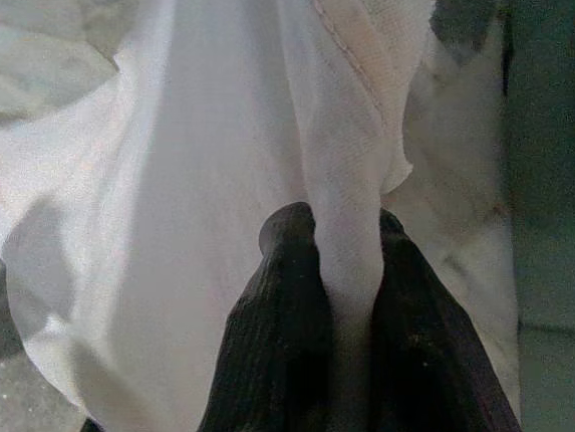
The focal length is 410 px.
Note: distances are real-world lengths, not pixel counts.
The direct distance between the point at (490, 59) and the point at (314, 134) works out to 95.7 centimetres.
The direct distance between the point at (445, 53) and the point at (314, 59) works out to 89.2 centimetres.
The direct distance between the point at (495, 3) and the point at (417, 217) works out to 53.3 centimetres.
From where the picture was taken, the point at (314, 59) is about 6.9 centimetres away.
